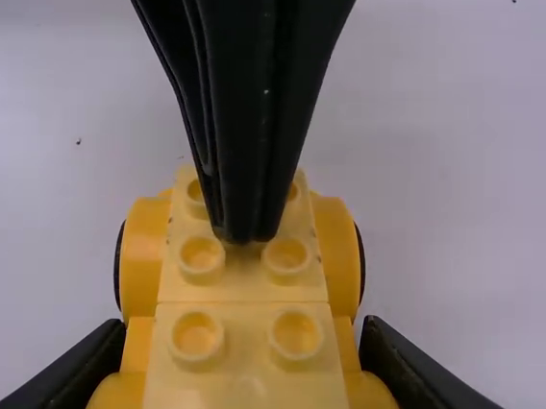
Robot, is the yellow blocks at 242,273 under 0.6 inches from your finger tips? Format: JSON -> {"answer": false}
